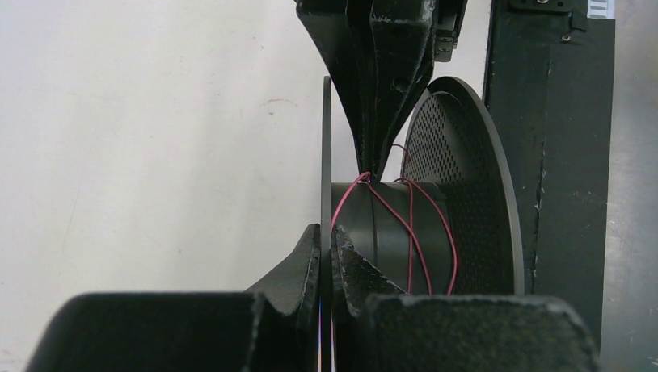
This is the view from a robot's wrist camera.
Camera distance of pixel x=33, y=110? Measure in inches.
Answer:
16.8 inches
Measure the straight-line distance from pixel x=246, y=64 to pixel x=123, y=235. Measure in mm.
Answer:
238 millimeters
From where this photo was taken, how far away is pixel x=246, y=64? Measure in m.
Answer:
0.414 meters
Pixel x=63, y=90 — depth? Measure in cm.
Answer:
42.8 centimeters
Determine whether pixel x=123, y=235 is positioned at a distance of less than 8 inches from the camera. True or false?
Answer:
false
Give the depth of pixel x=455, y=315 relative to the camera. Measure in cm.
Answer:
3.2 centimeters
